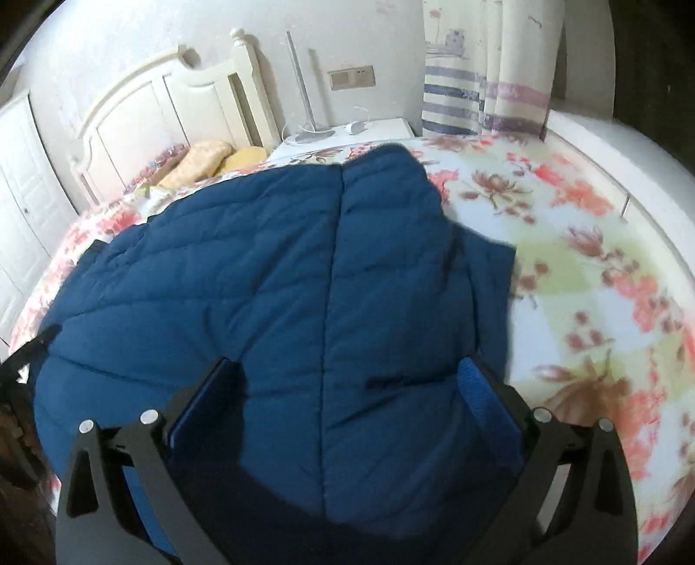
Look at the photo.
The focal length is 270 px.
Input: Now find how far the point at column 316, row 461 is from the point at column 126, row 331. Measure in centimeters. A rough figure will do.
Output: 15 cm.
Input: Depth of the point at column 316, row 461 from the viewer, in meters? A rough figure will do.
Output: 0.09 m.
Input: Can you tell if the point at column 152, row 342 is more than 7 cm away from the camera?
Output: Yes.
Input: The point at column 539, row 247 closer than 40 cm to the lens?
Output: Yes.
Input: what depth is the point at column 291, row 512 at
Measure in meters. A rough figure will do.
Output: 0.08 m.
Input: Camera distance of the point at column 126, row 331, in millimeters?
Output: 136 mm.
